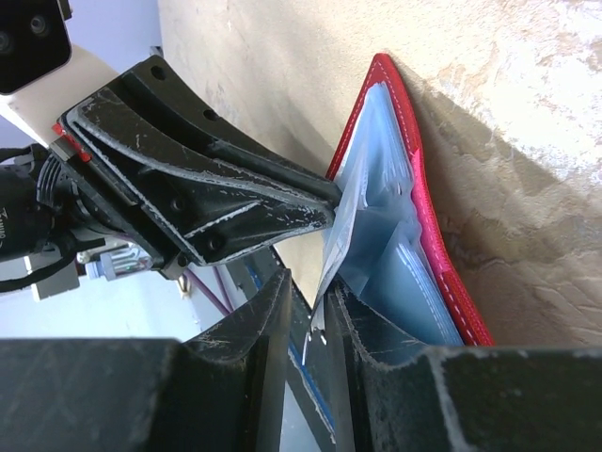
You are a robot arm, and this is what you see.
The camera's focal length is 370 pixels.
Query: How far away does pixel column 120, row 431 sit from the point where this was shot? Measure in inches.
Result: approximately 1.1 inches
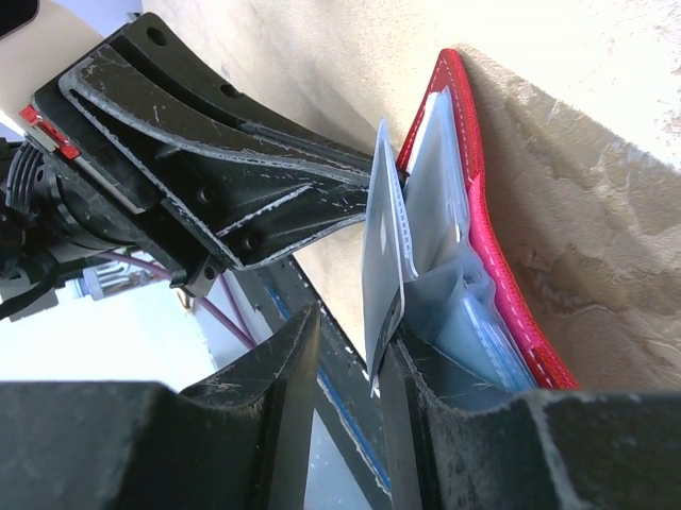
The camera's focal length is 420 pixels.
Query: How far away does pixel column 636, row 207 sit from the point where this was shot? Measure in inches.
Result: approximately 4.0 inches
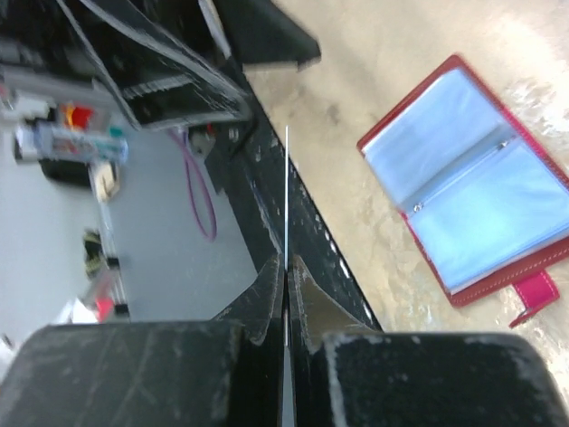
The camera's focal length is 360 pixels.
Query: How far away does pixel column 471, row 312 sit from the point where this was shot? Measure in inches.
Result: approximately 9.7 inches
